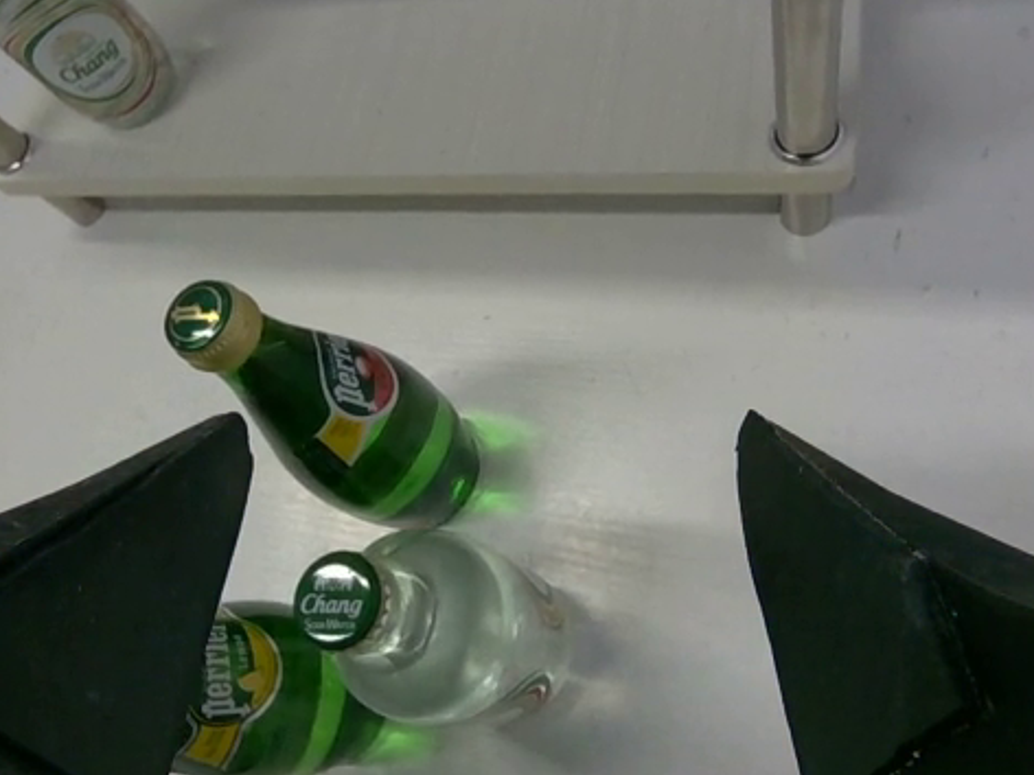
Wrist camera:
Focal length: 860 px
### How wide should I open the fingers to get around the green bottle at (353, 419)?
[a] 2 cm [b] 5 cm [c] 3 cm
[b] 5 cm

